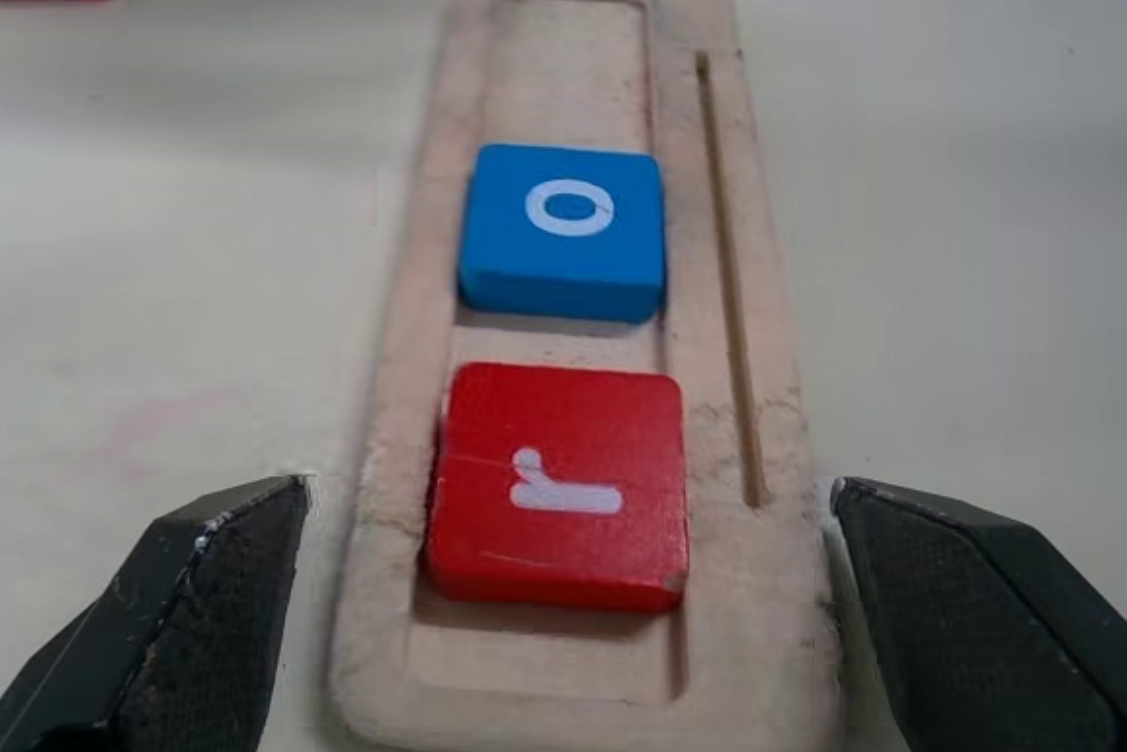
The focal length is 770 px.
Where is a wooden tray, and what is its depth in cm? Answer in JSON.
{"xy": [612, 63], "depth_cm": 16.0}
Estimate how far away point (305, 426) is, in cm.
11.1
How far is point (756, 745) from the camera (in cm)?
8.7
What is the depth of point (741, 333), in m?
0.119
